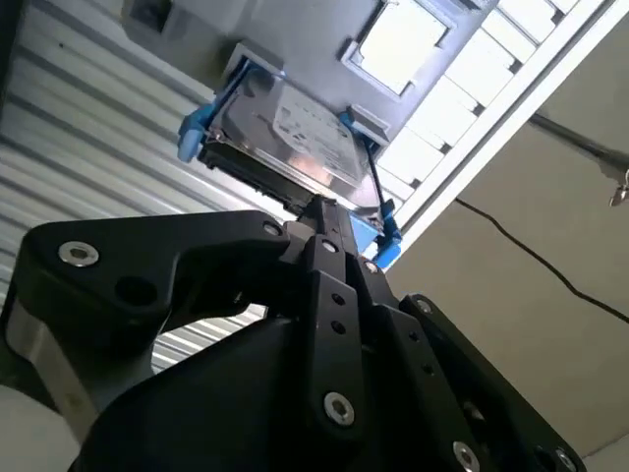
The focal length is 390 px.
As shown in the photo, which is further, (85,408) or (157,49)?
(157,49)

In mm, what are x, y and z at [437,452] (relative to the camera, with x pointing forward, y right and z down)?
(65, 21, 37)

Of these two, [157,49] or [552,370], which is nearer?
[157,49]

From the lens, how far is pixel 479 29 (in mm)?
289

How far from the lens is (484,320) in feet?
5.206

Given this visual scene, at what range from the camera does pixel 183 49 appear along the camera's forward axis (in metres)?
0.292

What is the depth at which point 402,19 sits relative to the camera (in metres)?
0.270

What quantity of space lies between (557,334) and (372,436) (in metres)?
1.927

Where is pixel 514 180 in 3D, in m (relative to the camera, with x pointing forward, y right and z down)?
(1.248, 0.650, -0.173)

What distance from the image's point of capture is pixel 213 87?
30.8cm

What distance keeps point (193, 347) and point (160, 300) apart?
0.436 metres

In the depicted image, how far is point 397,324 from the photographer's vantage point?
0.095 metres

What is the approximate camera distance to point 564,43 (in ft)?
0.978

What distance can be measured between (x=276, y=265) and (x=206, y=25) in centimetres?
24.4

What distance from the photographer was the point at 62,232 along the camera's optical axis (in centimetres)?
7.5

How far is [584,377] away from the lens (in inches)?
71.03

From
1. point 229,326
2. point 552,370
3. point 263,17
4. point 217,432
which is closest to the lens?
point 217,432

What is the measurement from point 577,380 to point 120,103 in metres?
2.205

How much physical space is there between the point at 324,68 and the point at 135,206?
21.8 centimetres

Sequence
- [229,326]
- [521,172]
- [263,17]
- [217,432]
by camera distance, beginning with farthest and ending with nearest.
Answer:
1. [521,172]
2. [229,326]
3. [263,17]
4. [217,432]

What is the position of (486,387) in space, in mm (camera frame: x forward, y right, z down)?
(93, 42, 37)

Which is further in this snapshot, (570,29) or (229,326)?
(229,326)

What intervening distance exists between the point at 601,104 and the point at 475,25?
44.90 inches
